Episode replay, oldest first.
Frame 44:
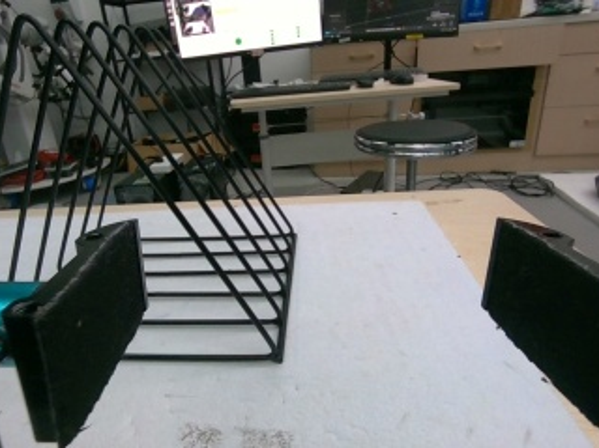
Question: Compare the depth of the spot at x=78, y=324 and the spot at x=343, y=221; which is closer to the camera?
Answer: The spot at x=78, y=324

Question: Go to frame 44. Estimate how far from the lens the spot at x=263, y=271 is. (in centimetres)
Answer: Approximately 31.0cm

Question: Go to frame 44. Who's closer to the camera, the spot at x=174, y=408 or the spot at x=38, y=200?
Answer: The spot at x=174, y=408

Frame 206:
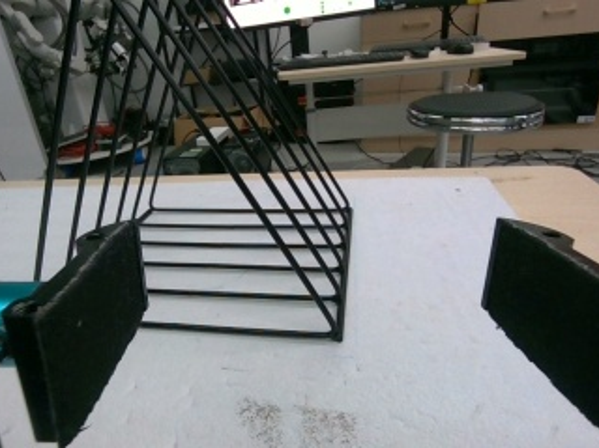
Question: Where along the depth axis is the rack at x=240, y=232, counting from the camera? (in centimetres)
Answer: Approximately 33.6cm

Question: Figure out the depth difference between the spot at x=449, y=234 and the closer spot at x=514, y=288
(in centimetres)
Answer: Approximately 21.5cm

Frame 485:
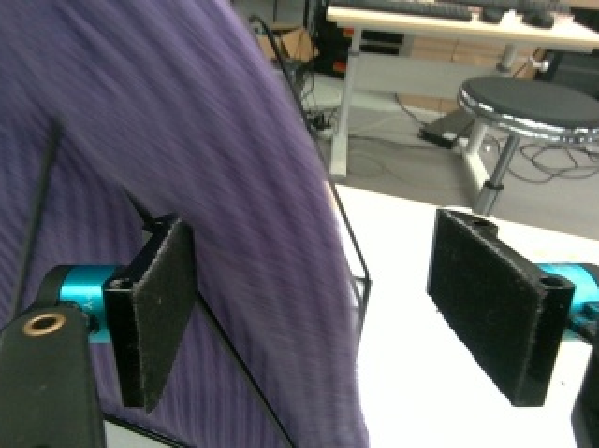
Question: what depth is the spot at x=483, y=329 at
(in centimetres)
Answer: Approximately 8.6cm

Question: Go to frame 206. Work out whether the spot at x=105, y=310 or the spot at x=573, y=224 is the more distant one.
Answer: The spot at x=573, y=224

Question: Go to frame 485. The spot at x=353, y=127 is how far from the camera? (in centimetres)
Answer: Approximately 217.3cm

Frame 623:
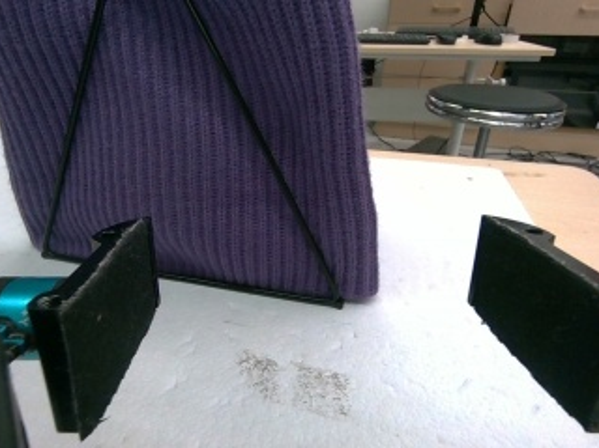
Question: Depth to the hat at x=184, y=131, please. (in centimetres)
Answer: Approximately 19.2cm

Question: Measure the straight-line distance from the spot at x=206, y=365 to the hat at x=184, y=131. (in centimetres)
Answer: Approximately 11.0cm

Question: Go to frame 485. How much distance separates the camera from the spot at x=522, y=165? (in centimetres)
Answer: Approximately 198.6cm

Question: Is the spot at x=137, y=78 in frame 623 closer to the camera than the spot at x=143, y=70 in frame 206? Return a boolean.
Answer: True

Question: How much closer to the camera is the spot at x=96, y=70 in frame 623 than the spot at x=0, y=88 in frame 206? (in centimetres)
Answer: 170.3cm

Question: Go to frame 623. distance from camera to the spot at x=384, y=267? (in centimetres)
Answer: Approximately 25.6cm

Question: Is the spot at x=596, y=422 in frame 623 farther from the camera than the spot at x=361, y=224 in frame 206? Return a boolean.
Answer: False

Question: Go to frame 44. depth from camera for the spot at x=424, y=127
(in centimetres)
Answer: Approximately 114.4cm

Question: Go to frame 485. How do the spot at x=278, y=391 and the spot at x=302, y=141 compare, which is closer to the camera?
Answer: The spot at x=302, y=141

